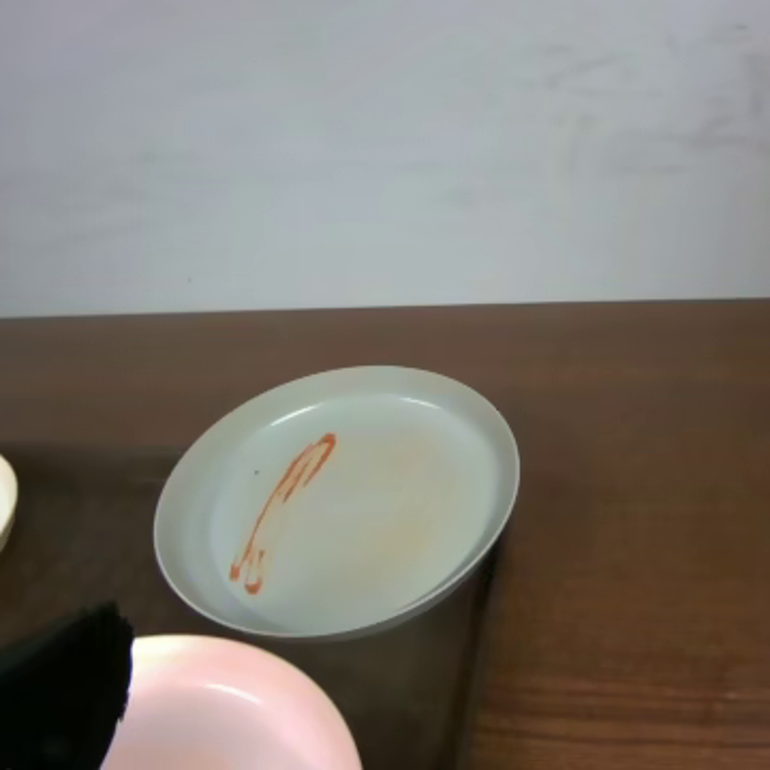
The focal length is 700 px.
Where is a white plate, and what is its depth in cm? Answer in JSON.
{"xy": [364, 458], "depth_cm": 40.9}
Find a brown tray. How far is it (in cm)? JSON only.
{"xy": [392, 674], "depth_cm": 28.9}
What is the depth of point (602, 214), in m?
0.572
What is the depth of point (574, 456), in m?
0.413
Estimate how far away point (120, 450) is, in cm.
45.4
